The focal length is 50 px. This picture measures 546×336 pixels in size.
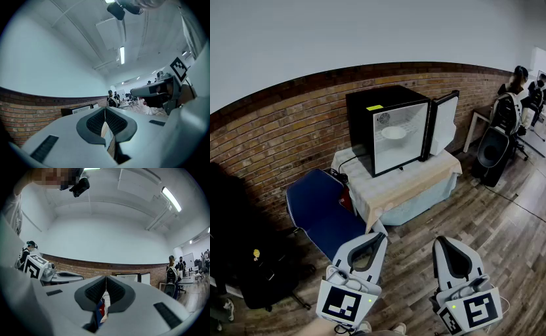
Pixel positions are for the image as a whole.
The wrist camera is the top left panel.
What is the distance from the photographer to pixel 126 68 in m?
3.33

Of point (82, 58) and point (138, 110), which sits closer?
point (82, 58)

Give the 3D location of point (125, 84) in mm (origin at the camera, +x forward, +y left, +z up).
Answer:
(4826, -2127, -8)

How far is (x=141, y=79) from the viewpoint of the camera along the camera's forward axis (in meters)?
4.38

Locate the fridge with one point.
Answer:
(77, 110)

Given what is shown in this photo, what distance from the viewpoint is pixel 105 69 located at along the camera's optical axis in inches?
120.73

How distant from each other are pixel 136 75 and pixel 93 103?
3.35 meters

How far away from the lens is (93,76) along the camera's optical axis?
6.665ft

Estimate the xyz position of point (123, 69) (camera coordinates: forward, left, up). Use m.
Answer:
(3.415, -1.328, 0.997)

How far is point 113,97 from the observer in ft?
6.25

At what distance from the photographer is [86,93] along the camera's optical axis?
1.32 meters

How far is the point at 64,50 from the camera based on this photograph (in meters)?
0.89

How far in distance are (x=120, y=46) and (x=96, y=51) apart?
977 mm

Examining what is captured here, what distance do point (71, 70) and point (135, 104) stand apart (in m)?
4.94

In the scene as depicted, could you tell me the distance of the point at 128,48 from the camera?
2043 millimetres

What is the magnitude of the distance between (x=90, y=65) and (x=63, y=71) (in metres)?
1.37

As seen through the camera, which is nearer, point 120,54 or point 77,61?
point 77,61

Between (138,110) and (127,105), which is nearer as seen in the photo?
(127,105)
